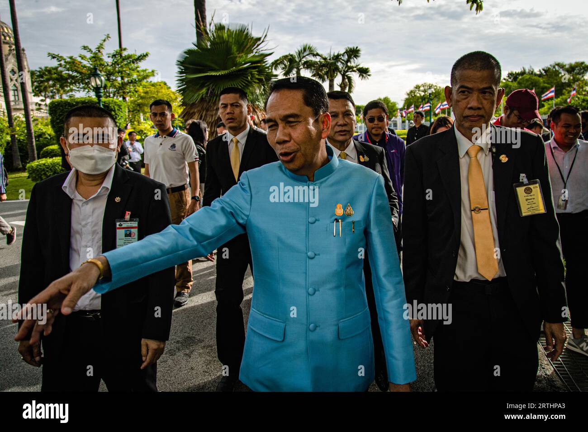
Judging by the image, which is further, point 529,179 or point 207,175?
point 207,175

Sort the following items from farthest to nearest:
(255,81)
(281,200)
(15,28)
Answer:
1. (15,28)
2. (255,81)
3. (281,200)

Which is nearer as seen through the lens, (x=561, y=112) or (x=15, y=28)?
(x=561, y=112)

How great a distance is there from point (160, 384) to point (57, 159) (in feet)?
58.4

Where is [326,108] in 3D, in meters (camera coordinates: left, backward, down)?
(-0.15, -1.94, -0.50)

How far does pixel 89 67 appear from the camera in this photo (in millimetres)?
21547

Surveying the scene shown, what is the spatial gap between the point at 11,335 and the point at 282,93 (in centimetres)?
441

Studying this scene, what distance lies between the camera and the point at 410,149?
2.53m

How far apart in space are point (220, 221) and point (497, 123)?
14.6ft

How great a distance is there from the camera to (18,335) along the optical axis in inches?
49.4

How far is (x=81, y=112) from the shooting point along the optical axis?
2.46 m

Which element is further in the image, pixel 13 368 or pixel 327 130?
pixel 13 368

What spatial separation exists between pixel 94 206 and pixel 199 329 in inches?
99.3

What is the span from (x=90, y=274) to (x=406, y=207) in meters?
1.79

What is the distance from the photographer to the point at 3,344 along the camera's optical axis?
4.30 m

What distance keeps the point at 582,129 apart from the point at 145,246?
26.1 feet

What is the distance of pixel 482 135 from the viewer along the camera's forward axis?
242 centimetres

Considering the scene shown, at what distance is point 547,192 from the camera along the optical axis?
232 centimetres

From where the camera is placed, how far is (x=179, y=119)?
11633mm

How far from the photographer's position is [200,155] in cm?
777

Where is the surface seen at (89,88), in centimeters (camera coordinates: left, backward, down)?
(1046, -2145, -654)

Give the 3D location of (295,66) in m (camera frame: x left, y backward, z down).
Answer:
(-0.08, -29.31, -10.49)

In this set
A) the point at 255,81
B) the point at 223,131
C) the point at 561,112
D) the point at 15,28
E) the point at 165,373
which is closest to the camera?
the point at 165,373
